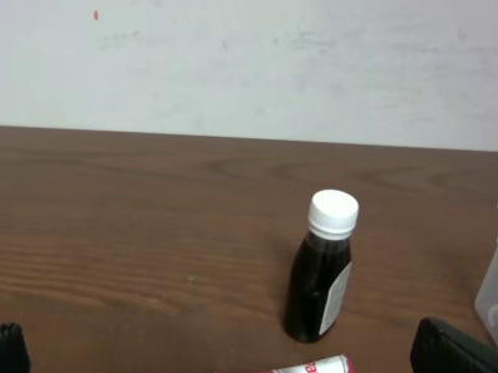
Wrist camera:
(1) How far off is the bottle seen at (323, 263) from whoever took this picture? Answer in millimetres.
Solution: 268 millimetres
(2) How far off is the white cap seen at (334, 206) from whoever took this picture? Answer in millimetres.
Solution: 256 millimetres
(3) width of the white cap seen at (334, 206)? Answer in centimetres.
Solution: 2.9 centimetres
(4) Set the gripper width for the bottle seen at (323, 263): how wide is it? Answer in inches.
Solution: 1.5 inches
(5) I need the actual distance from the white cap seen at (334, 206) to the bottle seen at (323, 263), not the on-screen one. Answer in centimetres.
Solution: 3.9 centimetres
